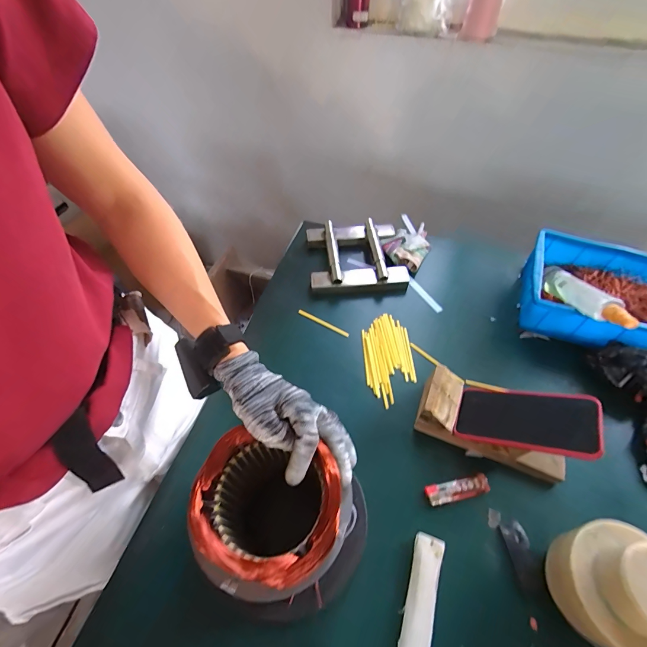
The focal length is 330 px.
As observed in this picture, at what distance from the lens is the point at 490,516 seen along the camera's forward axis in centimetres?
43.0

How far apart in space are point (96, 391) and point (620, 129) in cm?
132.7

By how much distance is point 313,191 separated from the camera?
119.1 cm

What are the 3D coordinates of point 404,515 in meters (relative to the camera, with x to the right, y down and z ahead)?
(0.108, 0.255, 0.441)

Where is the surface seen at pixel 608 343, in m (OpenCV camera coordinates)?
(0.475, 0.034, 0.550)

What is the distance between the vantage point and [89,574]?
437 millimetres

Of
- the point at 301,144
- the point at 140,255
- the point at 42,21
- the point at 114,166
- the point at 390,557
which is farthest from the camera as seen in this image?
the point at 301,144

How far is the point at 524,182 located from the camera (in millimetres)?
1152

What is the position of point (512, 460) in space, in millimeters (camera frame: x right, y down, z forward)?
(264, 191, 461)

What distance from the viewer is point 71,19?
0.702ft

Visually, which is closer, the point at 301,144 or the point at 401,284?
the point at 401,284

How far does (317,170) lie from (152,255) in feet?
3.115

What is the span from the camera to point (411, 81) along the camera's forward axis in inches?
37.14

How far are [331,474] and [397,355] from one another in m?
0.301

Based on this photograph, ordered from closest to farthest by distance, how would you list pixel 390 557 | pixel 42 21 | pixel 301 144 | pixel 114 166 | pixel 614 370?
pixel 42 21 → pixel 114 166 → pixel 390 557 → pixel 614 370 → pixel 301 144

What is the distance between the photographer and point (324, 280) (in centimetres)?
64.4

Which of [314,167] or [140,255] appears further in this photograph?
[314,167]

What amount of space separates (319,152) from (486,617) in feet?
3.909

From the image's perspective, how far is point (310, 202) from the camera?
121.4cm

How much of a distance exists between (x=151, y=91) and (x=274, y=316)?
4.591 ft

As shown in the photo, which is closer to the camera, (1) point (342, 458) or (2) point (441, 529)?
(1) point (342, 458)

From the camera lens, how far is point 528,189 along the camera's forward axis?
1.179m

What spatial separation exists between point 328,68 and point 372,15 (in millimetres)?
181
